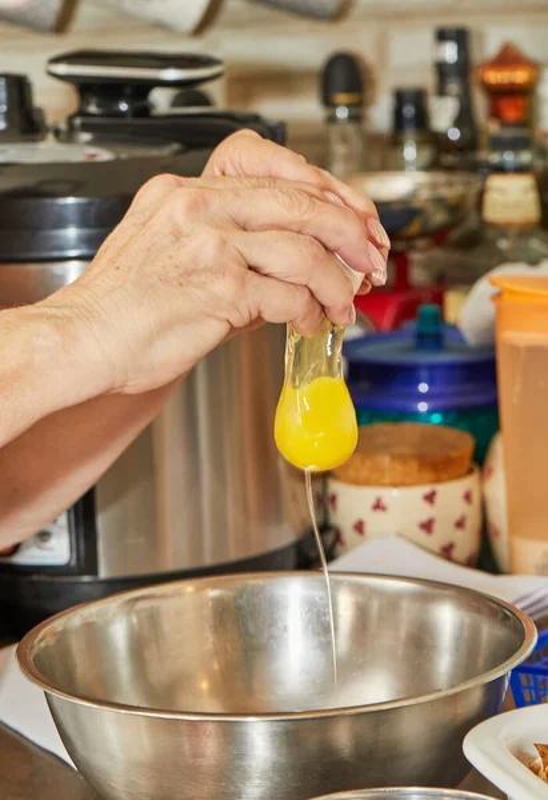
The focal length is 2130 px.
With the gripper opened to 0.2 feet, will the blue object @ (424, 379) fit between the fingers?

no

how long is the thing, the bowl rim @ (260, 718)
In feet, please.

0.8 feet

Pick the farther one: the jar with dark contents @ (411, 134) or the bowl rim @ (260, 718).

the jar with dark contents

